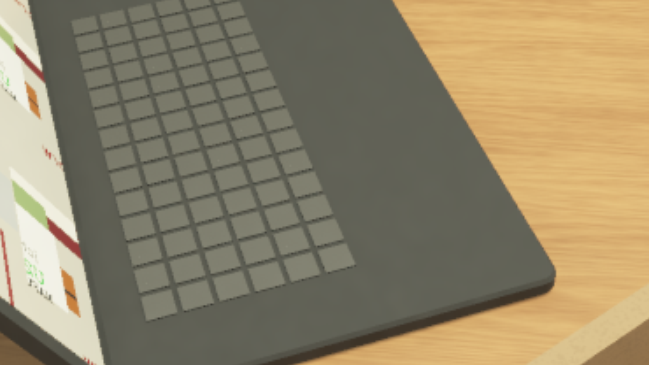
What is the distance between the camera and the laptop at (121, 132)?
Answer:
around 66.5 centimeters
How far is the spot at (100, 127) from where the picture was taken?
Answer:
around 66.9 centimeters
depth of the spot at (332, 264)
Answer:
around 58.7 centimeters
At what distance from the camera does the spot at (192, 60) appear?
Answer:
around 70.9 centimeters
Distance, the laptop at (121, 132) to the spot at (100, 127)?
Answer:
around 1.4 centimeters
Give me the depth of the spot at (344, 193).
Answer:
around 62.3 centimeters
